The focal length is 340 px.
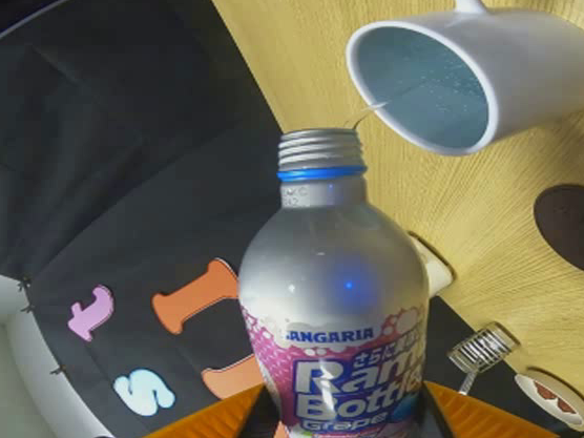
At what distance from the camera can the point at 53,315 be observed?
697 millimetres

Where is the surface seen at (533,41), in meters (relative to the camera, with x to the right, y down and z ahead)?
(0.067, -0.066, 0.070)

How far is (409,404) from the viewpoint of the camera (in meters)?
0.10

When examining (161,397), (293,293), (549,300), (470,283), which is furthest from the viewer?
(161,397)

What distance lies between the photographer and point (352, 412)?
0.09 metres

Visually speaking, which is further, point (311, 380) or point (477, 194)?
point (477, 194)

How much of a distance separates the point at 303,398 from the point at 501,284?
0.25 m

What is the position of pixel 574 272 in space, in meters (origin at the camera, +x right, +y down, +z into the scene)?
(0.179, 0.032, 0.164)

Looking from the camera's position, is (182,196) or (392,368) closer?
(392,368)

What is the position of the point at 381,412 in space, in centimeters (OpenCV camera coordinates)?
(2.8, 7.1, 9.2)

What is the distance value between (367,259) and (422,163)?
20.3cm

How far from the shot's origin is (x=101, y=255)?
27.36 inches

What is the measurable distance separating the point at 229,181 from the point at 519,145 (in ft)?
1.97

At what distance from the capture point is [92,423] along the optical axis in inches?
26.91

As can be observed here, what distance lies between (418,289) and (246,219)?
1.996 ft

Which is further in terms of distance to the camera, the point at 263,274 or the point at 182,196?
the point at 182,196

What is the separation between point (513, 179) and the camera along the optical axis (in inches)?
6.90

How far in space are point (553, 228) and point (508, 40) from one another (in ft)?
0.49

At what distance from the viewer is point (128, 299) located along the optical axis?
673mm

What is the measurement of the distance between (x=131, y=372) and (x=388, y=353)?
75.6 cm

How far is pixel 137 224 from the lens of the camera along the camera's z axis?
695 millimetres

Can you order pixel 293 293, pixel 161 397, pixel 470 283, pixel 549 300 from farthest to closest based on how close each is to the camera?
1. pixel 161 397
2. pixel 470 283
3. pixel 549 300
4. pixel 293 293

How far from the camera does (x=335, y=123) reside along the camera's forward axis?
36.3 centimetres
